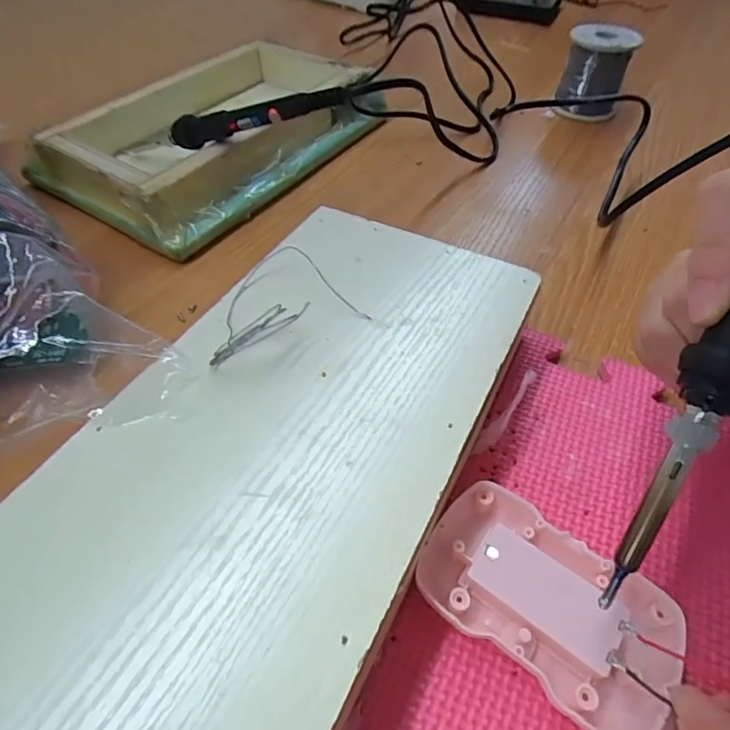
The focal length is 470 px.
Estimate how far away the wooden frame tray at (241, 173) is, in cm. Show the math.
Endpoints: (66, 200), (368, 69)
True size ≈ 27.9 cm
Apparent size = sqrt((368 - 66)^2 + (200 - 69)^2) = 329 px
Distance = focal length * true size / apparent size = 470 * 27.9 / 329 = 39.9 cm
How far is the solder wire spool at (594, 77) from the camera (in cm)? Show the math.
Endpoints: (610, 23), (586, 121)
True size ≈ 9.6 cm
Apparent size = sqrt((610 - 586)^2 + (121 - 23)^2) = 101 px
Distance = focal length * true size / apparent size = 470 * 9.6 / 101 = 44.7 cm
